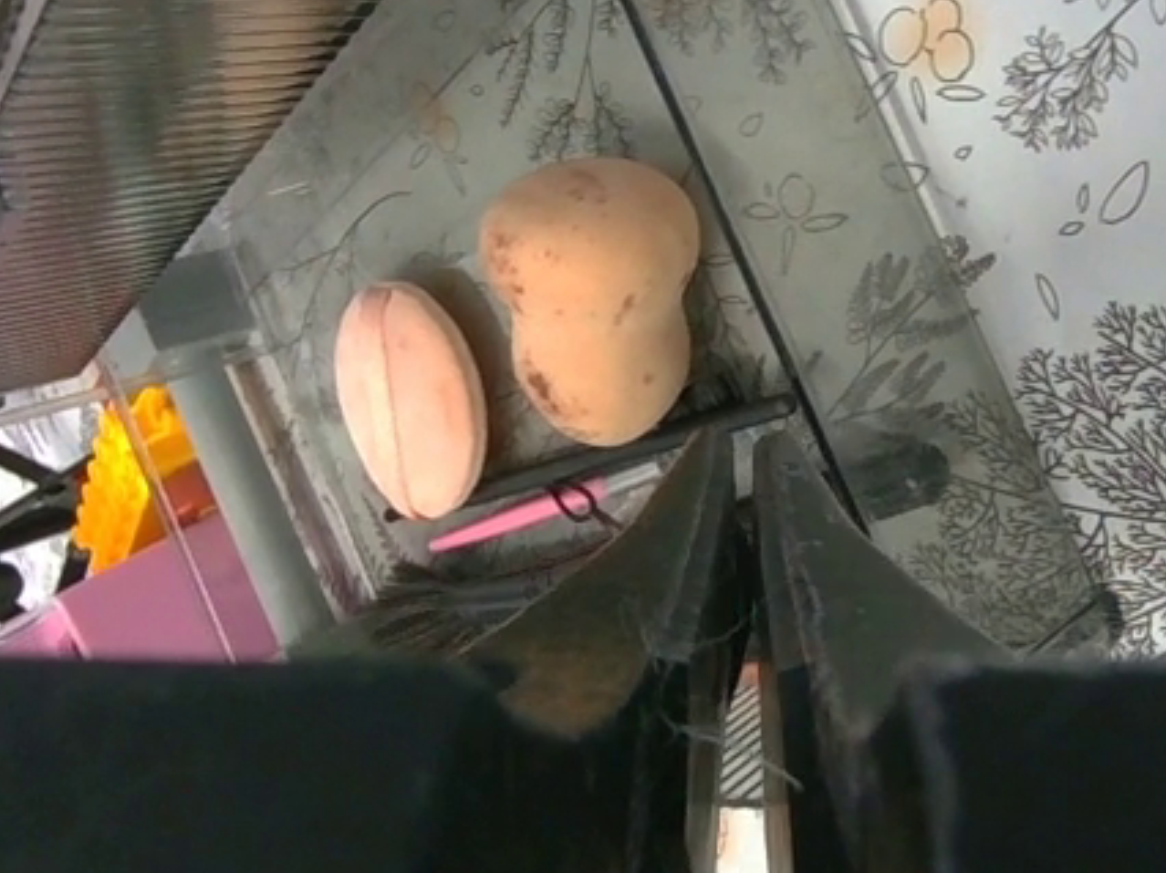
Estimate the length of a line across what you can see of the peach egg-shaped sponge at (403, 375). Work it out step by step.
Actual size ~ 5.7 cm
Opposite edges: (374, 285), (449, 511)
Size in pixels = sqrt((449 - 374)**2 + (511 - 285)**2) = 238 px
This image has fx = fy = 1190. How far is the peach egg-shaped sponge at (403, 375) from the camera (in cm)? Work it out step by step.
Depth = focal length * actual size / size in pixels = 1190 * 5.7 / 238 = 28.5 cm
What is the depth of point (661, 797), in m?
0.070
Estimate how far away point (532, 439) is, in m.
0.285
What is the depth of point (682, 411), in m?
0.234
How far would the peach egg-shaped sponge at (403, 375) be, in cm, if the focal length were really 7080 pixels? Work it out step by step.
Depth = focal length * actual size / size in pixels = 7080 * 5.7 / 238 = 169.6 cm
